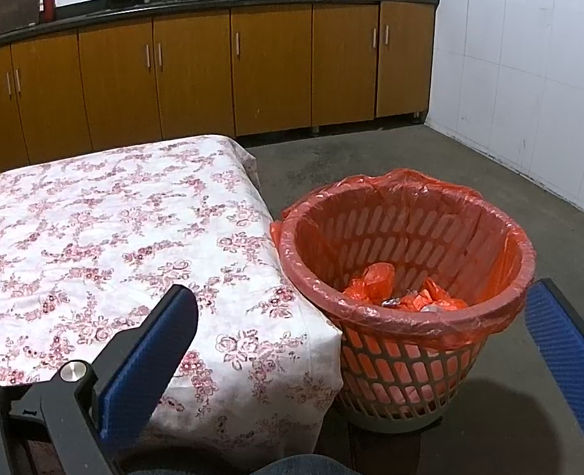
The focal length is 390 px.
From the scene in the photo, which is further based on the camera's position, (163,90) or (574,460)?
(163,90)

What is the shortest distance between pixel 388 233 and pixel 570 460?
0.605m

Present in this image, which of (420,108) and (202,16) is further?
(420,108)

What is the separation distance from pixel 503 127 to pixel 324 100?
94.1 cm

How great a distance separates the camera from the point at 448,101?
1.992 m

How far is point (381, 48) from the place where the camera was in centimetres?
190.7

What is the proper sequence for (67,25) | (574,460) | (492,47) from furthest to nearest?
(492,47) > (67,25) > (574,460)

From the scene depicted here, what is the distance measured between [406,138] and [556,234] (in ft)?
3.534

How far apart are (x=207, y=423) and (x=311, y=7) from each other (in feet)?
6.230

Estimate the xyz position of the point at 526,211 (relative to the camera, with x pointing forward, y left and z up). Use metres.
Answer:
(1.354, -0.917, 0.076)

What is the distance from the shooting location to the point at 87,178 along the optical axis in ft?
1.925

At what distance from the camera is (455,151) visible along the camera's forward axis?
1.878 m

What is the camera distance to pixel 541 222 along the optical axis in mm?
1274

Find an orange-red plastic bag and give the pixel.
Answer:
[510, 263]

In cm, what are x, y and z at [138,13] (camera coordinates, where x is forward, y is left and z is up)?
(149.3, 74.7, 96.5)

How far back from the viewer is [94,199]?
1.742 feet

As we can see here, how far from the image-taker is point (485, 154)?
5.999 ft

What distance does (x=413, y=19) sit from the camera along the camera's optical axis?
185.4cm
